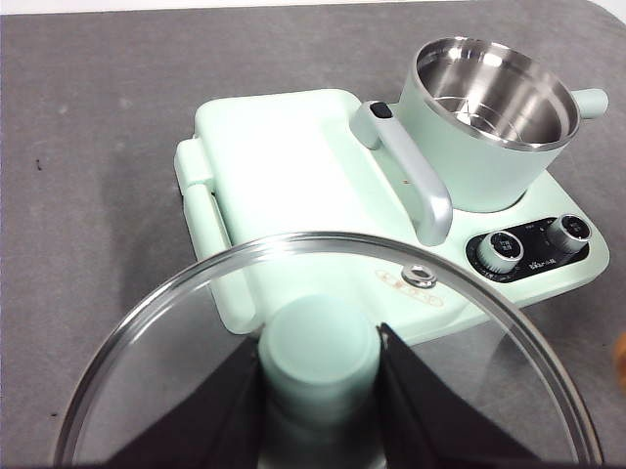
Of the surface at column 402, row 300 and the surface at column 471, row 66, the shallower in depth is the surface at column 402, row 300.
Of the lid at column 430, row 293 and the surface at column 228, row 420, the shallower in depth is the surface at column 228, row 420.
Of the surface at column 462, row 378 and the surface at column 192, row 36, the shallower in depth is the surface at column 462, row 378.
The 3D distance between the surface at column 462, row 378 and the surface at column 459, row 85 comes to 36.6cm.
